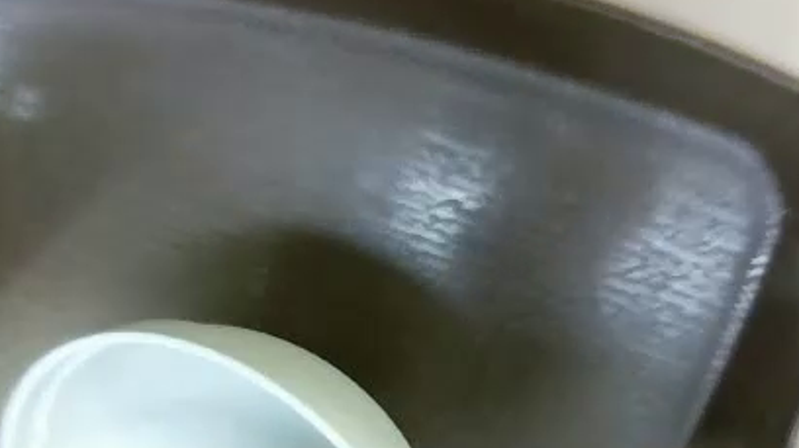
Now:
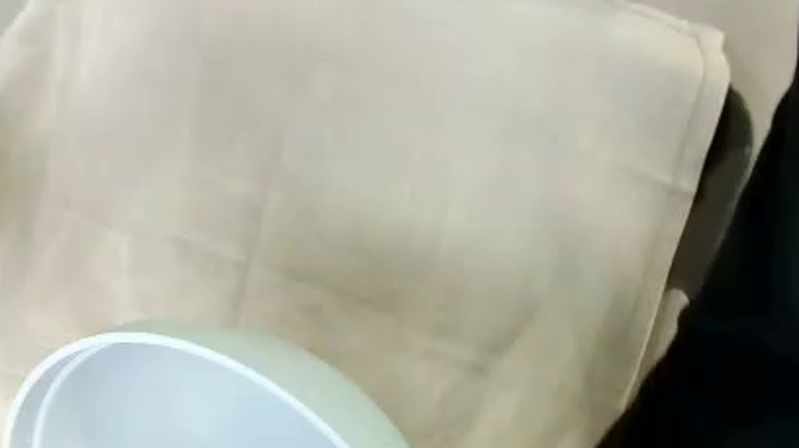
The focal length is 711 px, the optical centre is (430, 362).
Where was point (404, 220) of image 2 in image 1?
hidden
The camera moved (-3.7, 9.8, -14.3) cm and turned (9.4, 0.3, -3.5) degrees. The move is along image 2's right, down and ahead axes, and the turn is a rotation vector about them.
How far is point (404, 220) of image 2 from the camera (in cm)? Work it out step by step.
Match in image 1: hidden, so can't triangulate
Depth ≈ 34.6 cm
